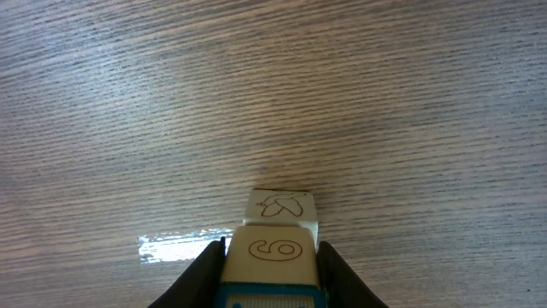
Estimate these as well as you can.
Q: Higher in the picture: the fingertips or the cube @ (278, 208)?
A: the cube @ (278, 208)
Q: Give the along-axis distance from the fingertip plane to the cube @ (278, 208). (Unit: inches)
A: 1.2 in
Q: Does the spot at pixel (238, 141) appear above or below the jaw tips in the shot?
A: above
